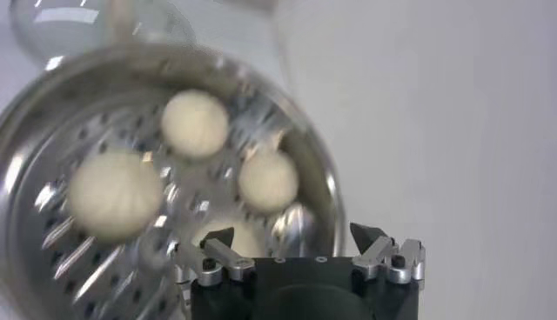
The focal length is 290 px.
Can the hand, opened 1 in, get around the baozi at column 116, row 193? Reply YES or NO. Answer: NO
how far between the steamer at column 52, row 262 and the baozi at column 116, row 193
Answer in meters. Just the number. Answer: 0.070
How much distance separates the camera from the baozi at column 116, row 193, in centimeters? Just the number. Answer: 22.8
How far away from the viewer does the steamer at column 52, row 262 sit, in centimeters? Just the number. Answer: 22.1
